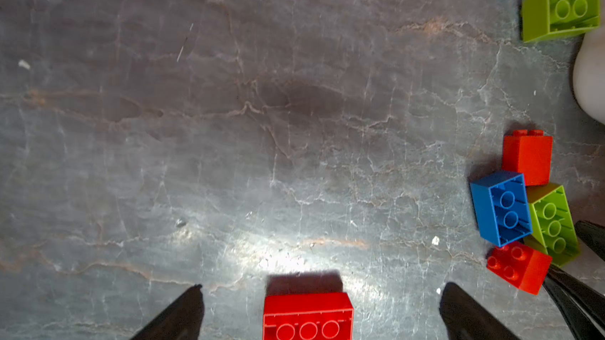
Distance and direction, both horizontal and vertical, from the gripper's aim to the long red brick at (308, 325), in millimetres? Spell it out.
Left by nine millimetres / down by eighty-seven millimetres.
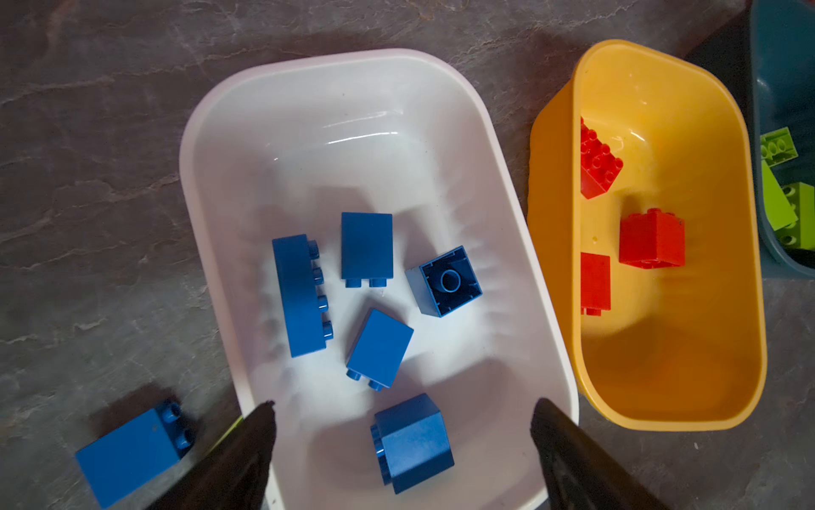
Distance and direction, both horizontal and vertical, from the gripper's aim to the white tub at (309, 132), in millimetres? Spell it out.
Left by sixty-one millimetres / up by sixty-nine millimetres.
